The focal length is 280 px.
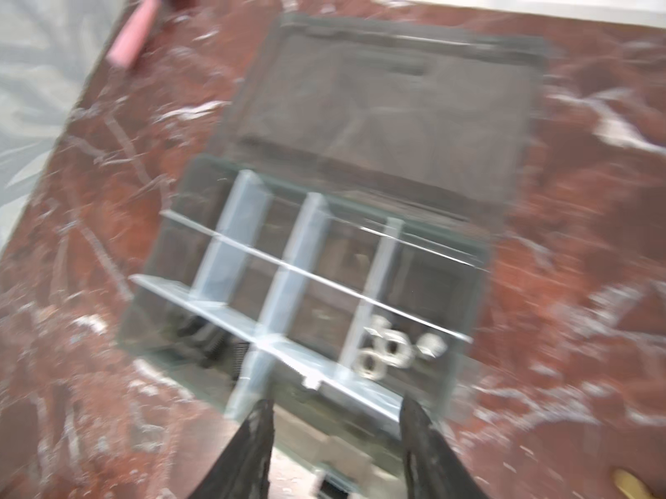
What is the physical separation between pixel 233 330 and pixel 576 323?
11.09 inches

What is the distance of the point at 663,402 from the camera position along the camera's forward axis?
0.205 metres

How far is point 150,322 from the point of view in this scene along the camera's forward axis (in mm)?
323

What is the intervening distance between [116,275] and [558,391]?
0.475 metres

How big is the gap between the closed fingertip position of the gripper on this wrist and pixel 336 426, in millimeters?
190

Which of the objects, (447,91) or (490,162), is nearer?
(490,162)

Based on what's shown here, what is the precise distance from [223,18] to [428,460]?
1.666 ft

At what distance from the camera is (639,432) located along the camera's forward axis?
0.205 m

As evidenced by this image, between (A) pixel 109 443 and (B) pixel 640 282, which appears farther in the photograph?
(A) pixel 109 443

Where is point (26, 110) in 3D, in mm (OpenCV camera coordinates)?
(-487, -207, 448)

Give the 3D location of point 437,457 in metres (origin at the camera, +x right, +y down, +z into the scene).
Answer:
(0.025, 0.047, 0.067)

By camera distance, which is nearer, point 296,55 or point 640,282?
point 640,282

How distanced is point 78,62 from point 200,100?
307 mm

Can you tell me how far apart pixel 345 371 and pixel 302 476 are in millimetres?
118

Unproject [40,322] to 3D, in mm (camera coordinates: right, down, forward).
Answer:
(-385, 90, 370)

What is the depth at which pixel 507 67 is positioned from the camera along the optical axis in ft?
0.914

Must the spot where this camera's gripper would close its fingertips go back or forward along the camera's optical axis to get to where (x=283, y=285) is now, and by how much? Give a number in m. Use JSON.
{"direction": "forward", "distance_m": 0.145}

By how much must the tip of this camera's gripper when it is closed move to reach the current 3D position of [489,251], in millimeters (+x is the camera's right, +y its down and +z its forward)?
(118, -50, 118)

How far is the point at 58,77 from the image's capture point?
47.0cm

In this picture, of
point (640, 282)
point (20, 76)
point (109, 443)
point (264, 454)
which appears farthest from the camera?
point (20, 76)

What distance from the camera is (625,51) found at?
256 mm

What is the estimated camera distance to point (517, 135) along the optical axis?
0.265 meters

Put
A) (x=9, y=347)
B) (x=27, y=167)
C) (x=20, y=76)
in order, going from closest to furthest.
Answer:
(x=9, y=347) → (x=20, y=76) → (x=27, y=167)

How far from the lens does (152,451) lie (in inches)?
11.68

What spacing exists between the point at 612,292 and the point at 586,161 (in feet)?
0.351

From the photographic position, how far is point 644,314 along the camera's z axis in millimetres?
217

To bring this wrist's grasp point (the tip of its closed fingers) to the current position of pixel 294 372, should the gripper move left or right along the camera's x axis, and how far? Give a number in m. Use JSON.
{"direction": "left", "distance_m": 0.037}
